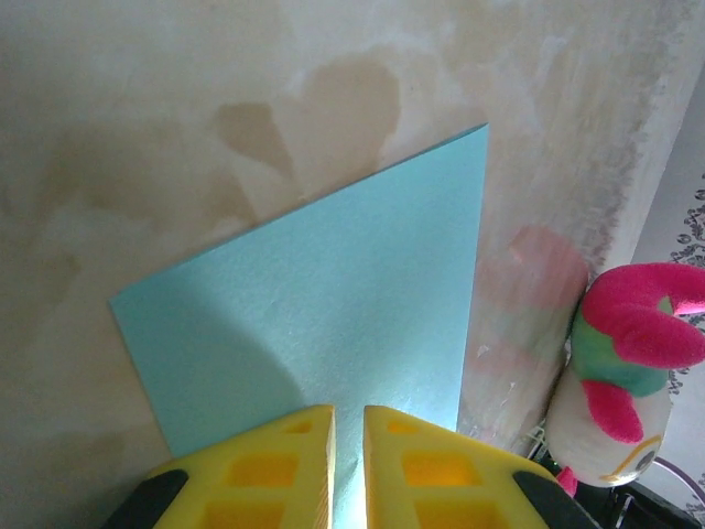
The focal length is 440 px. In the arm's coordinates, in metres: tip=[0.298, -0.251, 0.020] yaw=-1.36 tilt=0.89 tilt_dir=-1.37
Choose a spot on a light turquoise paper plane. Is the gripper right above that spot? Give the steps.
Light turquoise paper plane: pixel (336, 303)
Where the gripper would land: (326, 412)
Error right in the image ≈ 0.004 m
Error up in the image ≈ 0.027 m
Image right, in the arm's axes = (cos(yaw), sin(yaw)) = (cos(-1.36), sin(-1.36)) = (0.209, -0.978)
Image up, in the arm's axes = (-sin(yaw), cos(yaw)) = (0.978, 0.209)
Move = error right × image right + error up × image up = 0.004 × (0.209, -0.978) + 0.027 × (0.978, 0.209) = (0.027, 0.002) m
Target = tip + move = (0.298, -0.251) + (0.027, 0.002) = (0.325, -0.249) m
Length of the move = √(0.027² + 0.002²) = 0.027 m
Lined up (within 0.02 m)? 0.027 ≥ 0.02, so no
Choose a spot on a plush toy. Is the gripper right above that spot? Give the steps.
Plush toy: pixel (628, 335)
Where the gripper would land: (326, 412)
Error right in the image ≈ 0.241 m
Error up in the image ≈ -0.089 m (measured in the arm's xy plane; from this camera angle, the point appears above the landing spot)
Image right, in the arm's axes = (cos(yaw), sin(yaw)) = (cos(-1.36), sin(-1.36)) = (0.209, -0.978)
Image up, in the arm's axes = (-sin(yaw), cos(yaw)) = (0.978, 0.209)
Move = error right × image right + error up × image up = 0.241 × (0.209, -0.978) + (-0.089) × (0.978, 0.209) = (-0.037, -0.254) m
Target = tip + move = (0.298, -0.251) + (-0.037, -0.254) = (0.261, -0.505) m
Length of the move = √((-0.037)² + (-0.254)²) = 0.257 m
Lined up (within 0.02 m)? 0.257 ≥ 0.02, so no
